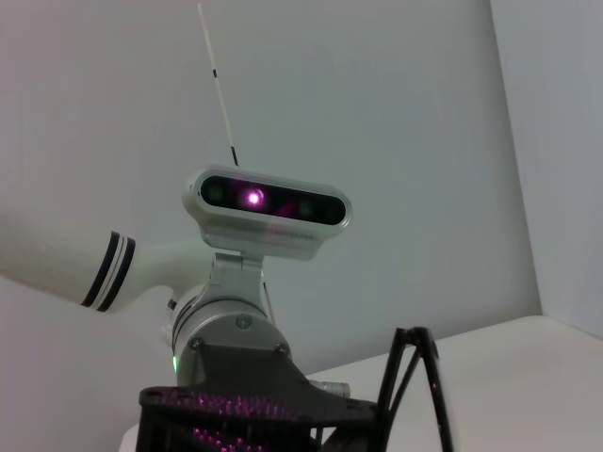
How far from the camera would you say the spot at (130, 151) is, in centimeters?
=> ~65.3 centimeters.
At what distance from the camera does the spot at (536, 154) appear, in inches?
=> ~28.2 inches.
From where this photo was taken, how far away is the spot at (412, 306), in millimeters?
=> ~781 millimeters.
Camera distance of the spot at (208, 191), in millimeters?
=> ~300 millimeters.
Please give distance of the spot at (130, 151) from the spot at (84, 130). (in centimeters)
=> ~5.3 centimeters.
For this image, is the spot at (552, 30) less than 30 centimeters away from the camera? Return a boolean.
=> False
